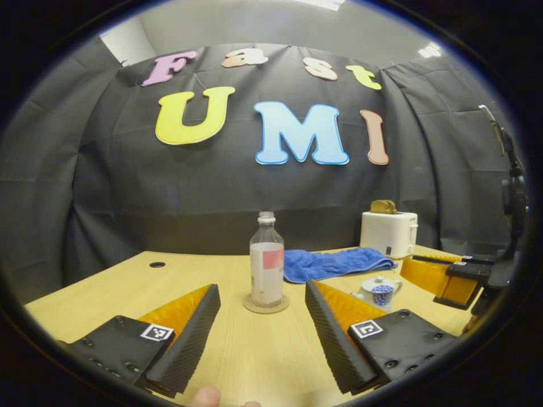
**Question:** What's the distance from my viewpoint to pixel (164, 326)? Answer in centimetres. Number only.
**Answer:** 6.2

**Question:** What's the distance from my viewpoint to pixel (182, 196)? Answer in centimetres. Number only.
**Answer:** 58.0

**Question:** What's the distance from my viewpoint to pixel (244, 331)? Answer in centimetres. Number only.
**Answer:** 20.4

**Question:** What's the distance from my viewpoint to pixel (113, 289)? Answer in centimetres. Number only.
**Answer:** 24.6

**Question:** What's the distance from my viewpoint to pixel (161, 251)? Answer in centimetres. Number only.
**Answer:** 57.4

**Question:** What's the distance from my viewpoint to pixel (112, 275)? Answer in centimetres. Number only.
**Answer:** 31.6

**Question:** please estimate depth for pixel (316, 113)
Answer in centimetres. Number only.
**Answer:** 64.2

